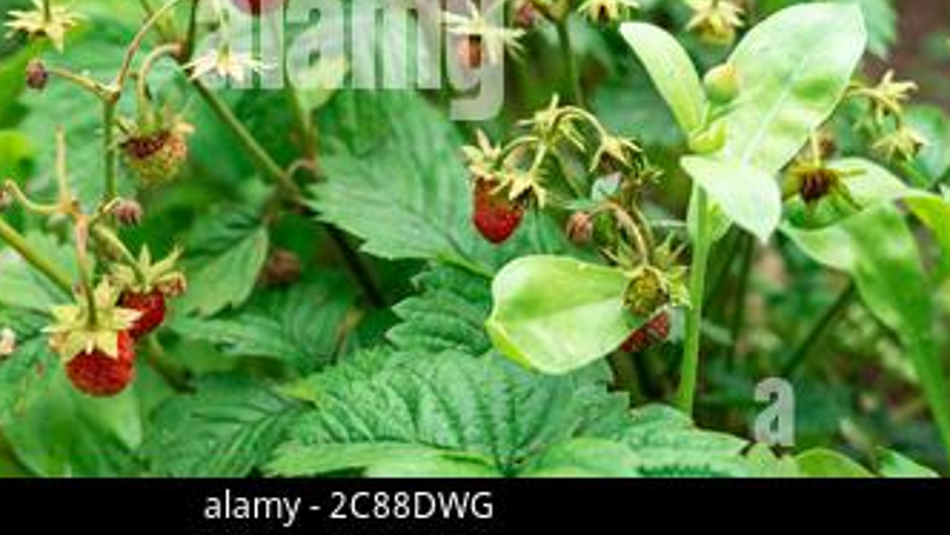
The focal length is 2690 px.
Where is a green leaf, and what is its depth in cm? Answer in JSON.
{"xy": [439, 416], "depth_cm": 44.0}
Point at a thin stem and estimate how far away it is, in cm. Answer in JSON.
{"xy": [693, 298], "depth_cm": 44.8}
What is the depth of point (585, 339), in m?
0.431
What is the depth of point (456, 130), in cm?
53.3
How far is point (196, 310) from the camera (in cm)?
51.1
